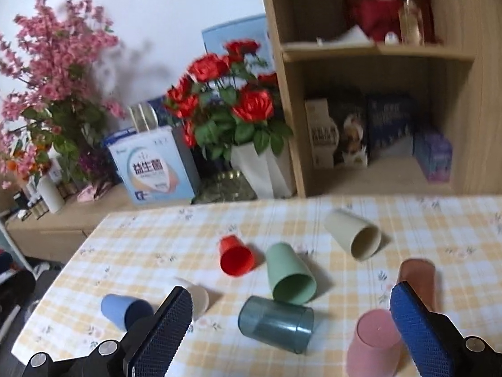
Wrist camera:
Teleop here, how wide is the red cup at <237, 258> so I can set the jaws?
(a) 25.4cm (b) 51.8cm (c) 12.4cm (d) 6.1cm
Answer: d
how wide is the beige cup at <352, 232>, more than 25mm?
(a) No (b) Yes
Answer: b
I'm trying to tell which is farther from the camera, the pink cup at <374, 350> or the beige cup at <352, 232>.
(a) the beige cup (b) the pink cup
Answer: a
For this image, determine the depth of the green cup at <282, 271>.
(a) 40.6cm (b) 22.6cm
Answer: a
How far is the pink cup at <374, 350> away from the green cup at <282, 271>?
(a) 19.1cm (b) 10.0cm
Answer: a
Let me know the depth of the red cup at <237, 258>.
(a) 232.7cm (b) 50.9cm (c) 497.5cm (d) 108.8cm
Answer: b
